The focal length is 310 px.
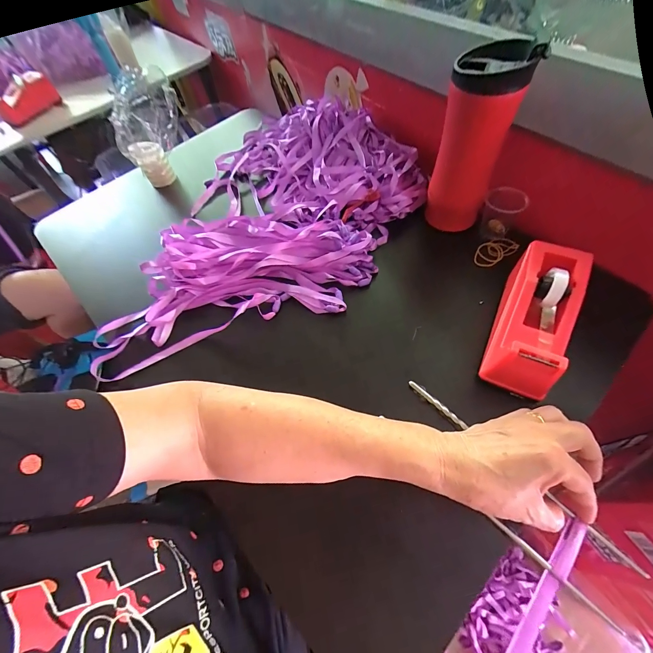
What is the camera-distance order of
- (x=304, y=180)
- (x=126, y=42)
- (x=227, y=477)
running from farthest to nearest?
(x=126, y=42)
(x=304, y=180)
(x=227, y=477)

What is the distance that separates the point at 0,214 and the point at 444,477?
1.373 m

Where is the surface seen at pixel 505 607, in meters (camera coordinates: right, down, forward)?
(0.331, 0.518, 0.572)

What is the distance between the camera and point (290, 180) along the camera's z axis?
0.515 metres

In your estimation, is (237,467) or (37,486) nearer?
(37,486)

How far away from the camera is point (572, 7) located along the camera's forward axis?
0.563 meters

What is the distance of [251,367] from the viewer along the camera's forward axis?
41.5cm

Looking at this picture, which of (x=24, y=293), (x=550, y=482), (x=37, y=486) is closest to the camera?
(x=37, y=486)

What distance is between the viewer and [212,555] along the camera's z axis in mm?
307

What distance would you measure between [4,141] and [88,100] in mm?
291

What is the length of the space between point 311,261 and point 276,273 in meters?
0.056

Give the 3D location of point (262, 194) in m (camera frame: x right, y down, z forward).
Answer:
(-0.111, -0.227, 0.533)

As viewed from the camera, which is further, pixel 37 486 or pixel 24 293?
pixel 24 293

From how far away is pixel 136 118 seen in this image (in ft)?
1.730

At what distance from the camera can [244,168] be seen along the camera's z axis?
55.6cm

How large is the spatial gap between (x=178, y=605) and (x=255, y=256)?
35.7cm

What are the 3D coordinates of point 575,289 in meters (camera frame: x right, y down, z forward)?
(0.239, -0.035, 0.297)

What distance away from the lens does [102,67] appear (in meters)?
1.072

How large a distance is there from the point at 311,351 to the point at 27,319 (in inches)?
35.56

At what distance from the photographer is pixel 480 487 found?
9.06 inches

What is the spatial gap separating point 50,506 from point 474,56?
1.710 feet

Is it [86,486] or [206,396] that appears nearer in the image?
[86,486]

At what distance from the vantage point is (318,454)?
0.830 feet
